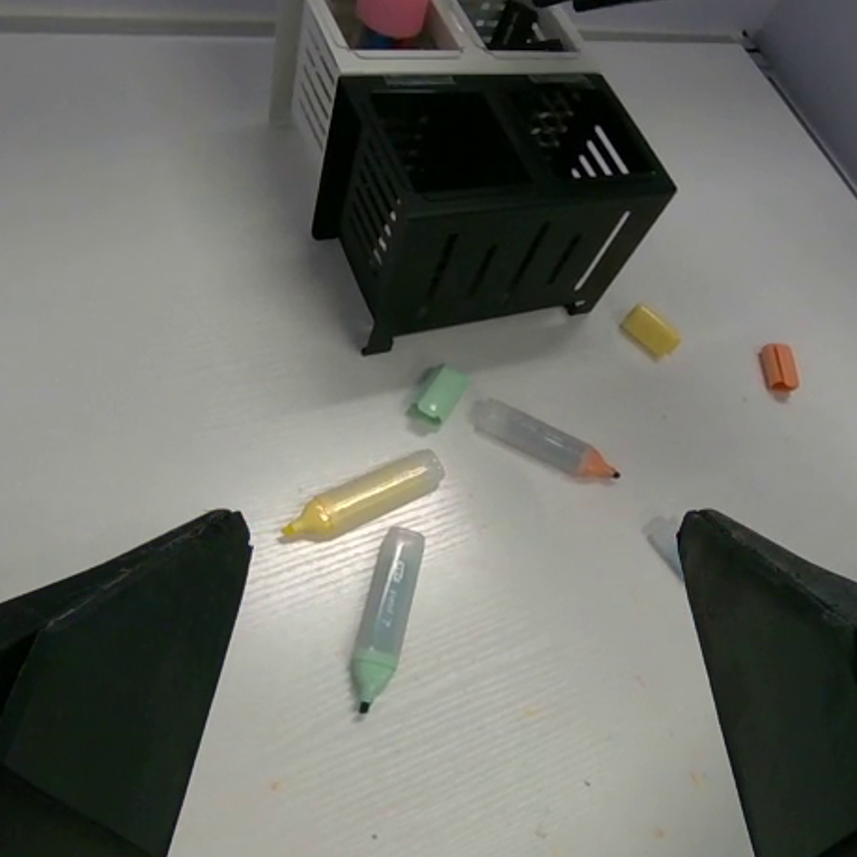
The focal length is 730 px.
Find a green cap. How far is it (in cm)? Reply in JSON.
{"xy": [445, 387], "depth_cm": 46.8}
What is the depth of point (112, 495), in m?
0.384
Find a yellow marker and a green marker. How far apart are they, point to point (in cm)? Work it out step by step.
Yellow marker: pixel (407, 478), depth ≈ 43.4 cm
Green marker: pixel (396, 574), depth ≈ 40.5 cm
Difference in the image plane ≈ 5.1 cm
Depth difference = 43.4 - 40.5 = 2.9 cm
Distance = √(difference in the image plane² + depth difference²) = √(5.1² + 2.9²) = 5.9 cm
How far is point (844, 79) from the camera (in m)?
0.810
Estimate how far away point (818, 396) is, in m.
0.605
